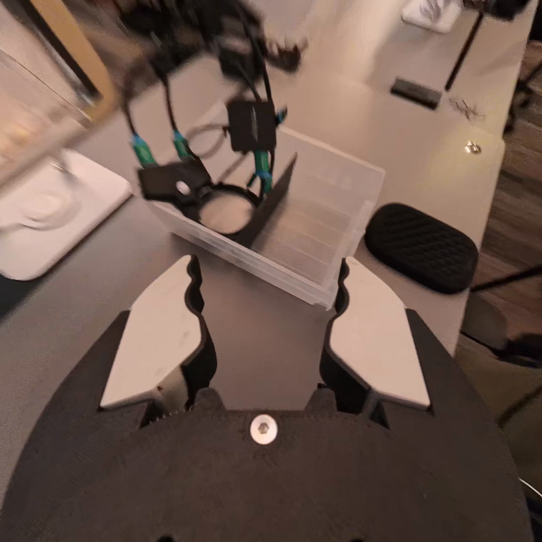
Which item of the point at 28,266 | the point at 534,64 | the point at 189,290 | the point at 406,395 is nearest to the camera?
the point at 406,395

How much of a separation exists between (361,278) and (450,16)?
1273 millimetres

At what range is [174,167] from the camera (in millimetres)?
296

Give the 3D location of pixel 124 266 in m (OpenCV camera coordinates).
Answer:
(-0.227, -0.007, 0.353)

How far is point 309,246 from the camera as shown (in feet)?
1.275

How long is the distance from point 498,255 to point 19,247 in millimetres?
1865

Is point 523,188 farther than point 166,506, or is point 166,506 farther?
point 523,188

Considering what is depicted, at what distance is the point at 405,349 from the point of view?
73mm

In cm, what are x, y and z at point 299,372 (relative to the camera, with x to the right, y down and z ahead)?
(4.0, 13.9, 31.3)

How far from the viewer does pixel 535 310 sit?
1140mm

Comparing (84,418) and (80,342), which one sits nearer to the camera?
(84,418)

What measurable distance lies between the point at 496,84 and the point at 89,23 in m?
2.898

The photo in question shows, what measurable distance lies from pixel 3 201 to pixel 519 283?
1935 millimetres

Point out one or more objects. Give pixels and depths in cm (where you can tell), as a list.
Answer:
- white tray [44, 211]: 36.8 cm
- clear plastic box [308, 223]
- black divider [272, 205]
- green-plugged cable [262, 164]
- black HDMI switch [173, 181]: 29.5 cm
- grey table [88, 308]: 32.6 cm

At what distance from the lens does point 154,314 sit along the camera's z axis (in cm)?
8.4

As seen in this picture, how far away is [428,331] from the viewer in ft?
0.261

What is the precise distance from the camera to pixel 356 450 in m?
0.047

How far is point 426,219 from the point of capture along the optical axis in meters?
0.403
